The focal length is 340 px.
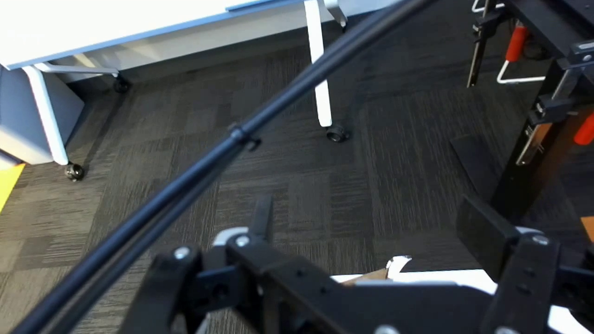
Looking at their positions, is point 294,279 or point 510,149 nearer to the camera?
point 294,279

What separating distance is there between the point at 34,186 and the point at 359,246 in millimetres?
1579

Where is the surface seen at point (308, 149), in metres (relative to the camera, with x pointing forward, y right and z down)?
(1.359, 0.037, -0.074)

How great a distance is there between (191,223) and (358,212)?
0.63m

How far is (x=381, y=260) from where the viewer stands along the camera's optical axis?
3.478 feet

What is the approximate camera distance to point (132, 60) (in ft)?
5.87

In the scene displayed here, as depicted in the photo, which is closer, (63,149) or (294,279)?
(294,279)

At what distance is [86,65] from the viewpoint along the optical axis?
178.7 cm

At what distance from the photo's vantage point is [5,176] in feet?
5.67

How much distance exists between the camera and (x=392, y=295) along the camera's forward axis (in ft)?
0.30

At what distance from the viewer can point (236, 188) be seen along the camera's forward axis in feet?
4.40

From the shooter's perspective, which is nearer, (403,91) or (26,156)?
(403,91)

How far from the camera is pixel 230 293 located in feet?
0.38

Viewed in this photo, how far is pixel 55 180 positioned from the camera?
1630 millimetres

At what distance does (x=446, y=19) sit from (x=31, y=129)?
6.536 ft

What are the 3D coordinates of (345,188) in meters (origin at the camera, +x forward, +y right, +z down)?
(1.223, 0.165, 0.074)

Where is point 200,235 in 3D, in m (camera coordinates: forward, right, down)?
(1.268, -0.368, 0.251)

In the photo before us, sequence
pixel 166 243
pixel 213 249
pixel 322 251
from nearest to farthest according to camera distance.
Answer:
pixel 213 249 → pixel 322 251 → pixel 166 243

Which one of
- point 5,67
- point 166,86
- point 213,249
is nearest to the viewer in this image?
point 213,249

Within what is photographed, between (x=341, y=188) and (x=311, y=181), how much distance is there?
0.12 meters

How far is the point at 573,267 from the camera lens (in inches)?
4.36

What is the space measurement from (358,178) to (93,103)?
1.56m

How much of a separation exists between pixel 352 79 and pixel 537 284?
148.5cm
